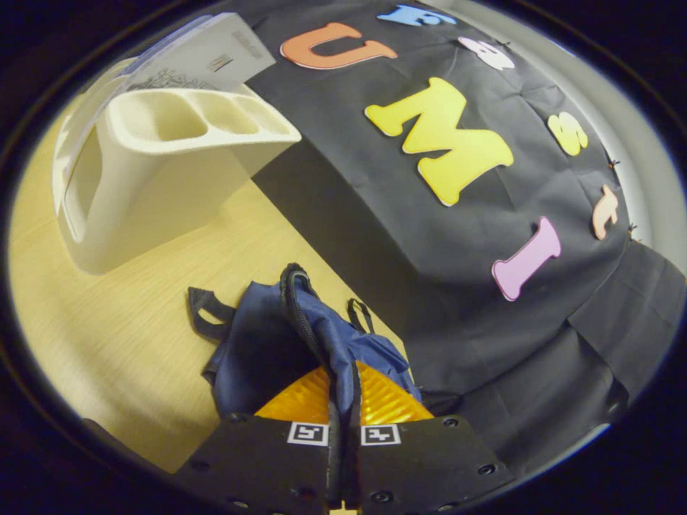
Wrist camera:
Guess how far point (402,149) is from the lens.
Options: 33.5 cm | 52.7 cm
52.7 cm
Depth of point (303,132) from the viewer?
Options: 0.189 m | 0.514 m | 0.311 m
0.514 m
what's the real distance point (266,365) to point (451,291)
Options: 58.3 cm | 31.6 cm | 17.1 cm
58.3 cm
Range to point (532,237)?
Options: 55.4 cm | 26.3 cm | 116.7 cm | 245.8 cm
55.4 cm
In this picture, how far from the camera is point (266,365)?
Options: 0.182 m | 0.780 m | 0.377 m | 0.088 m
0.182 m
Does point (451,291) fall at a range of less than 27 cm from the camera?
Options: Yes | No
No
